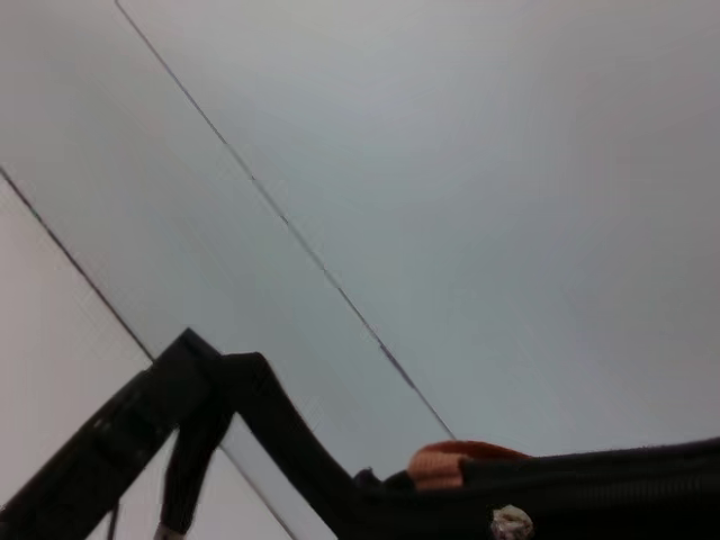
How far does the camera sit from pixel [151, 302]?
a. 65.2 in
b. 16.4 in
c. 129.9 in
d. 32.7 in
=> d. 32.7 in
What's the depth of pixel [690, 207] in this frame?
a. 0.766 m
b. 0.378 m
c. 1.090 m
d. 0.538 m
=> b. 0.378 m
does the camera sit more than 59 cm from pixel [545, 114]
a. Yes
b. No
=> b. No
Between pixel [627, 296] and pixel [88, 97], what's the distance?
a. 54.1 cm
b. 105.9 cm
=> a. 54.1 cm
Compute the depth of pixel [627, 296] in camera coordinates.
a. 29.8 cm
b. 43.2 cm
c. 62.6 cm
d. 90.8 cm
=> b. 43.2 cm
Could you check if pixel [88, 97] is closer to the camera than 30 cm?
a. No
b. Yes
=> a. No
